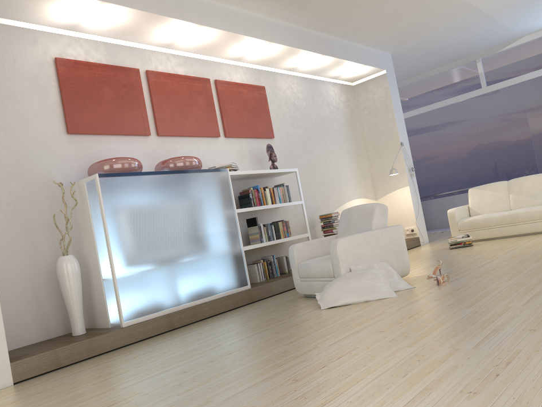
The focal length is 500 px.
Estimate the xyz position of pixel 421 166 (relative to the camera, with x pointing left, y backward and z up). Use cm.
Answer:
(-458, -1544, 114)

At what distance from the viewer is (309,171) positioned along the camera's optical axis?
8123mm

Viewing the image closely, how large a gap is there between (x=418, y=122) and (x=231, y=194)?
1120cm

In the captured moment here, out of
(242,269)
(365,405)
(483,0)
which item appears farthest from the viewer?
(483,0)

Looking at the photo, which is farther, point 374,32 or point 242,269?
point 374,32

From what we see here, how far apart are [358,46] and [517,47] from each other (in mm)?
3977

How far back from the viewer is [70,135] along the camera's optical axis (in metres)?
5.16

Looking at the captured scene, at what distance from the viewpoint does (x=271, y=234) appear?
6.58 metres

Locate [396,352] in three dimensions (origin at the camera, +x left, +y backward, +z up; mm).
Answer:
(-673, -2698, -798)

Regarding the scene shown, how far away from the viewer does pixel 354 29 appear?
786 cm

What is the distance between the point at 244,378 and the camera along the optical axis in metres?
2.74

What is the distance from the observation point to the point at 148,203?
4902 millimetres

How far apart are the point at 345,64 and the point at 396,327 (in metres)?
6.00

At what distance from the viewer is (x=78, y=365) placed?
400 centimetres

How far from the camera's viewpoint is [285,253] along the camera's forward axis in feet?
24.0

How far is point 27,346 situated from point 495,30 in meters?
9.02

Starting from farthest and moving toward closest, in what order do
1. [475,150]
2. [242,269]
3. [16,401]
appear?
[475,150] → [242,269] → [16,401]

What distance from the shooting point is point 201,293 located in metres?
5.19

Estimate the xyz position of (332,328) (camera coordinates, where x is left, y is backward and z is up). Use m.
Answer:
(-0.44, -3.59, -0.89)

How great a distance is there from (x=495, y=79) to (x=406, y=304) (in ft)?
46.6

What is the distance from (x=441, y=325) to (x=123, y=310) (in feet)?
9.06

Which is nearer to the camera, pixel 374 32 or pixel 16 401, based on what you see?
pixel 16 401

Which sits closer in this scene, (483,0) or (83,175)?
(83,175)
